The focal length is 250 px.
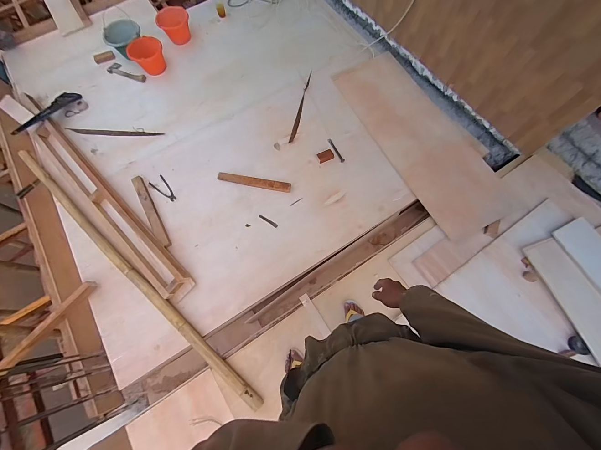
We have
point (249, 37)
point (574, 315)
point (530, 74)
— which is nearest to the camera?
point (530, 74)

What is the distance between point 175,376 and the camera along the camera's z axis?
63.48 inches

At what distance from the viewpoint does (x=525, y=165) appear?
1.67 m

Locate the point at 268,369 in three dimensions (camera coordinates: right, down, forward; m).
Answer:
(-0.168, 0.754, 1.327)

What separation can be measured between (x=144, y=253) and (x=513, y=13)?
2.28m

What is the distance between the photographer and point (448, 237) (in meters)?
1.57

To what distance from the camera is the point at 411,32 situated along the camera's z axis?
5.667ft

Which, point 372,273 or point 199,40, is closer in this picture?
point 372,273

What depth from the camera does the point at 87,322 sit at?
1.48m

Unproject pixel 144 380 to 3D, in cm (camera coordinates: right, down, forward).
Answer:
(-96.0, 95.8, 156.7)

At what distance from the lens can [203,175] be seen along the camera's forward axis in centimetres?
173.9

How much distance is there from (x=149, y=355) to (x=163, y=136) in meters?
1.46

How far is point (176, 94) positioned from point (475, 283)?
2.56 meters

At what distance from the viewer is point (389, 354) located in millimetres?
324

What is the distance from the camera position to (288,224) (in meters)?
1.61

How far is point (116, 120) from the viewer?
1945mm

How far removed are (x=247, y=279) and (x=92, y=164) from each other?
1.38 metres

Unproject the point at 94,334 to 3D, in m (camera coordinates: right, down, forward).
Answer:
(-1.206, 0.640, 1.489)

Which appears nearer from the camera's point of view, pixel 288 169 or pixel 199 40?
pixel 288 169

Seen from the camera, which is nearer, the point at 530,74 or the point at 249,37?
the point at 530,74

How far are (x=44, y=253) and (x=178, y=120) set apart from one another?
1.26 m

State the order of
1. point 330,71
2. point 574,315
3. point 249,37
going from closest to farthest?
point 574,315 < point 330,71 < point 249,37

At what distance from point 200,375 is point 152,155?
1.46 meters
